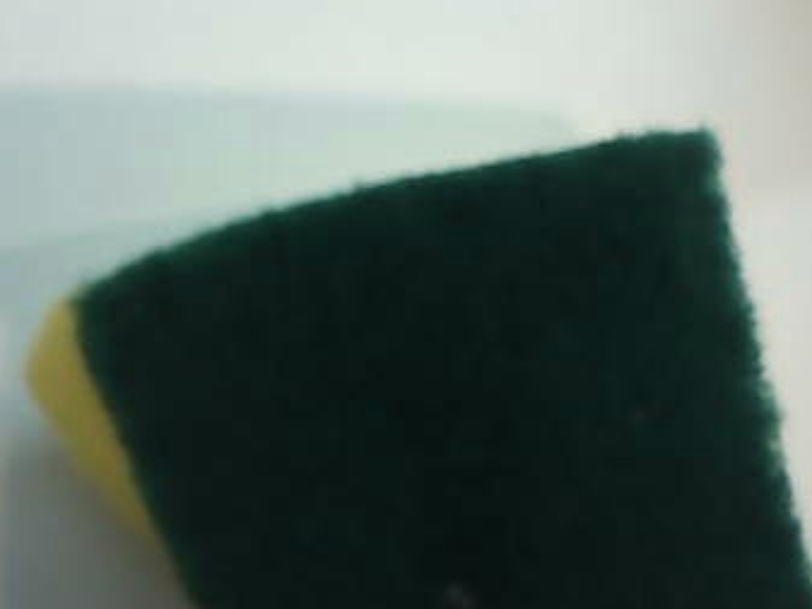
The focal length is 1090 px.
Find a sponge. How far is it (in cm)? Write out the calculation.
Pixel: (377, 398)
Opposite edges: (186, 586), (777, 446)
Size in the image = sqrt((777 - 186)^2 + (586 - 446)^2) = 607 px
Actual size: about 5.9 cm
Depth = focal length * actual size / size in the image = 1090 * 5.9 / 607 = 10.6 cm
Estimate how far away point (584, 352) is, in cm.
10.3
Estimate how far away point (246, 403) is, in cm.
9.6
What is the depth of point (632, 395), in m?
0.104
